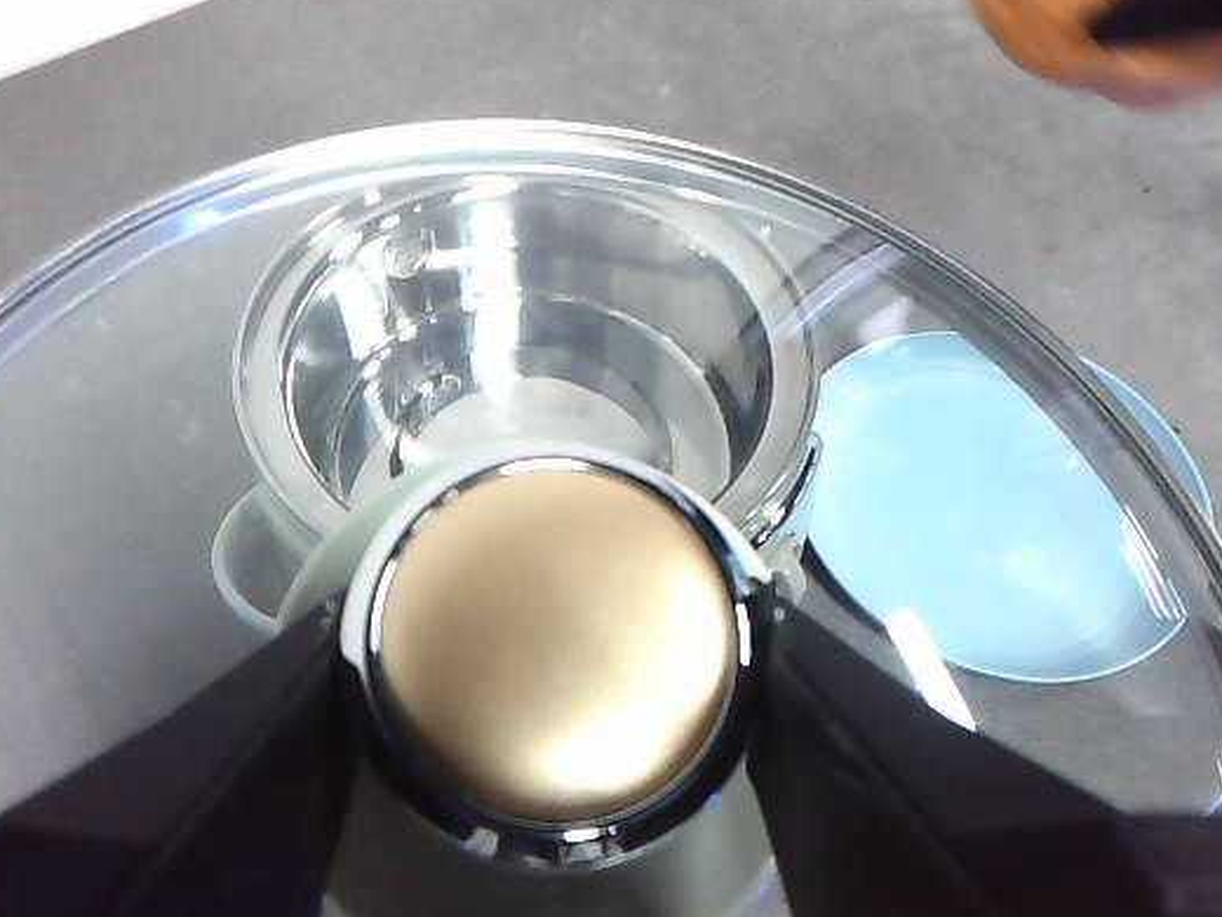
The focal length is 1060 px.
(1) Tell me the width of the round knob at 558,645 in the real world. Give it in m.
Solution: 0.036
